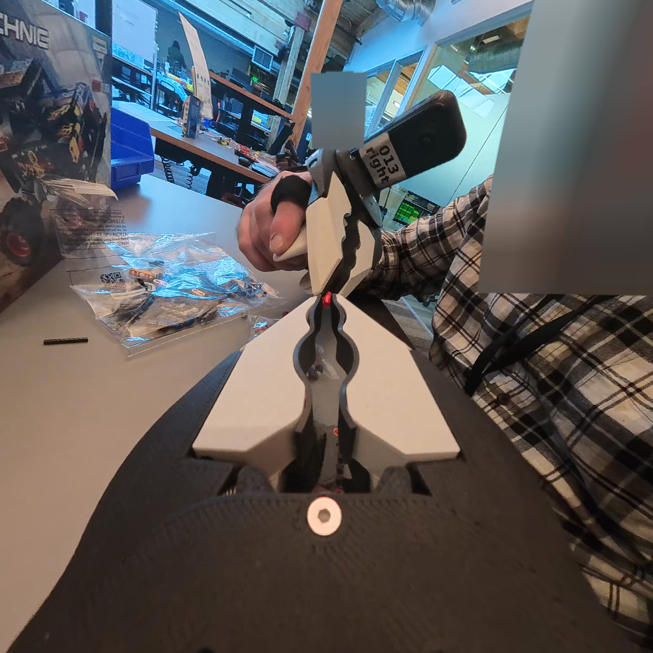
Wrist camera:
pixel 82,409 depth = 17.3 cm
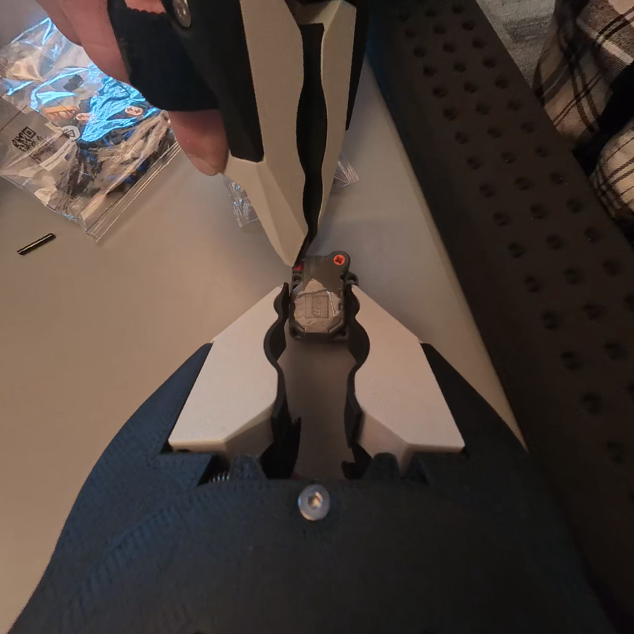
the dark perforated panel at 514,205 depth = 16.4 cm
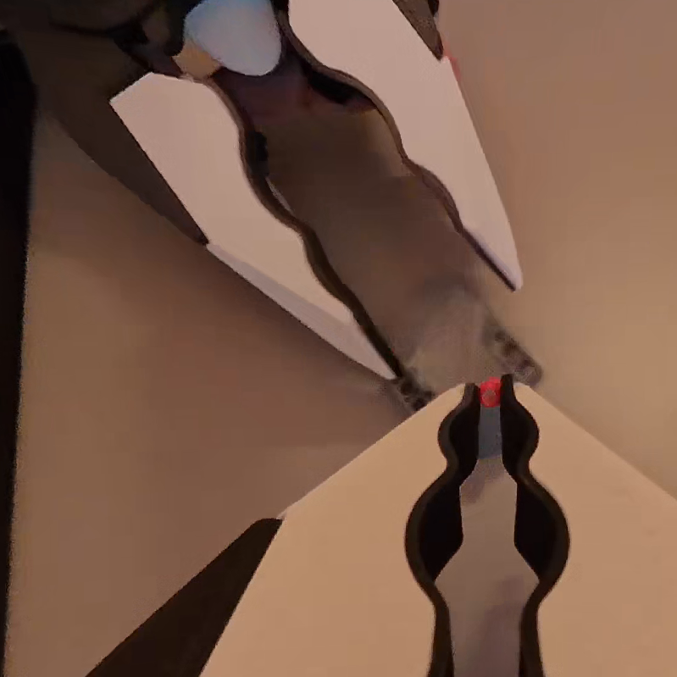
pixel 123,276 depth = 31.3 cm
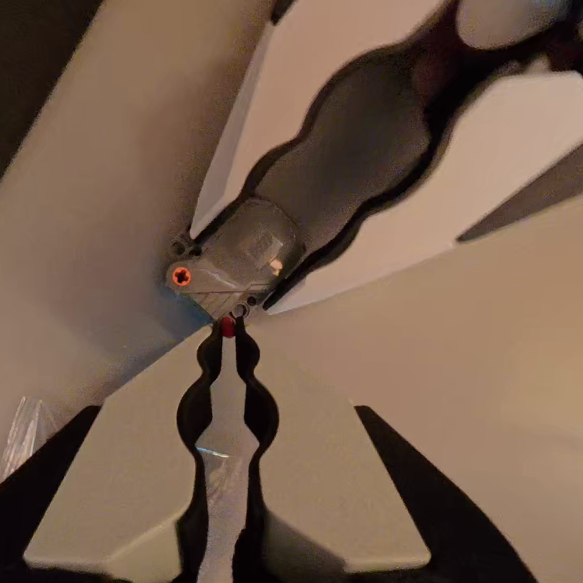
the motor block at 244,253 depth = 15.4 cm
